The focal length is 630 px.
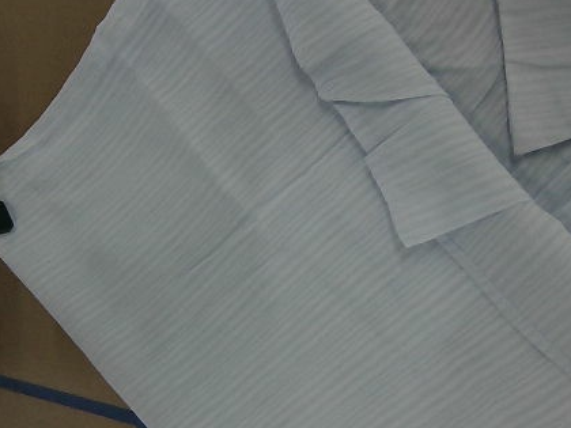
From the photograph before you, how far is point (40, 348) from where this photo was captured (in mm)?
449

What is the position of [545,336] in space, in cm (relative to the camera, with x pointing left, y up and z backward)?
(-13.0, -6.1, -31.8)

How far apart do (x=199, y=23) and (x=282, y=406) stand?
0.23 m

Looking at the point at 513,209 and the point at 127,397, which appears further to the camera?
the point at 127,397

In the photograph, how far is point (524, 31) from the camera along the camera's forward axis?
1.011 feet

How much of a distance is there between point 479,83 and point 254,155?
13.0 centimetres

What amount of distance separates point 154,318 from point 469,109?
0.755 ft

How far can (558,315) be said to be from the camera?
314 mm

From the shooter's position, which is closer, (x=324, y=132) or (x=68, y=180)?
(x=324, y=132)

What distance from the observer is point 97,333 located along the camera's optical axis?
421 millimetres

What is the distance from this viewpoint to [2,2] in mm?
430

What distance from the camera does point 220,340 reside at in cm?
38.7

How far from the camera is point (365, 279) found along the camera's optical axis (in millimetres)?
352

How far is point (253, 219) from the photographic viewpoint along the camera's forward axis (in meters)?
0.37

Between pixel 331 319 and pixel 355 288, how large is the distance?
0.02 meters

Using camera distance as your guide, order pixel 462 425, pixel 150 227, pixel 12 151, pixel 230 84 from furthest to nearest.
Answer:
pixel 12 151 > pixel 150 227 > pixel 230 84 > pixel 462 425

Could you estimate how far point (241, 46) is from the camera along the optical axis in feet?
1.20

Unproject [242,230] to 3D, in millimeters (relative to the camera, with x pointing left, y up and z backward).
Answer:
(26, -10, -375)

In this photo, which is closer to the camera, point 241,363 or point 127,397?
point 241,363

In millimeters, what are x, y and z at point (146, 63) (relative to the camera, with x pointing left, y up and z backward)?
(87, 94, -390)

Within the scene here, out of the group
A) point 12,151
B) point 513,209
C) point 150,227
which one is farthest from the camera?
point 12,151

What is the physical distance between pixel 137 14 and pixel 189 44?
0.04 m

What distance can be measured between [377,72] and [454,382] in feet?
0.56
